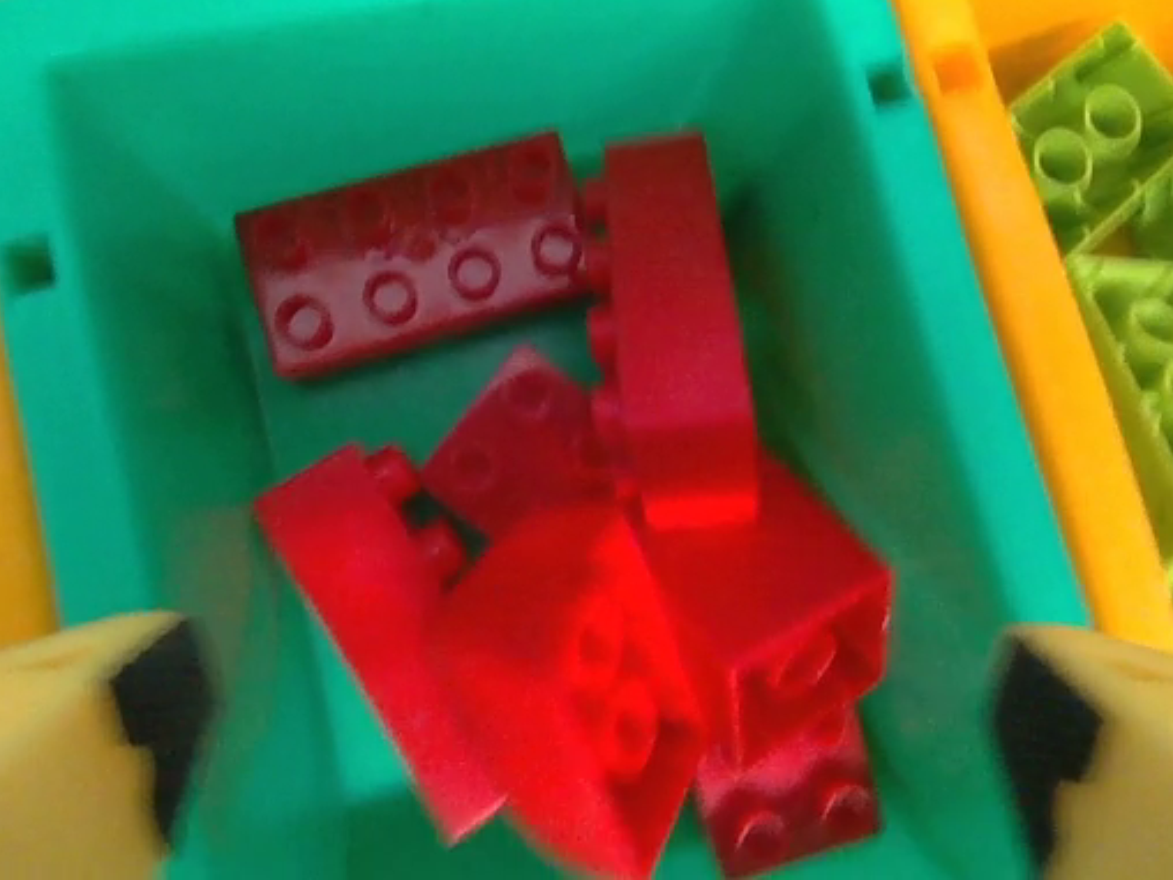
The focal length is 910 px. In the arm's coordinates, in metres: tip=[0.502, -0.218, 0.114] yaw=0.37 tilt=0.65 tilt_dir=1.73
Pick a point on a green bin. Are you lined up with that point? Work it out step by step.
Green bin: pixel (837, 72)
Spot straight below the gripper: (558, 622)
Offset right in the picture ~ 0.036 m
Offset up in the picture ~ 0.076 m
Picture right, in the arm's axes = (cos(yaw), sin(yaw)) = (cos(0.37), sin(0.37)) = (0.932, 0.362)
Picture up, in the arm's axes = (-sin(yaw), cos(yaw)) = (-0.362, 0.932)
Move = offset right * picture right + offset up * picture up = 0.036 * (0.932, 0.362) + 0.076 * (-0.362, 0.932) = (0.006, 0.084) m
Goal = tip + move = (0.502, -0.218) + (0.006, 0.084) = (0.508, -0.134) m
Distance to move = sqrt(0.006**2 + 0.084**2) = 0.084 m
Lined up (within 0.02 m)? 0.084 >= 0.02, so no
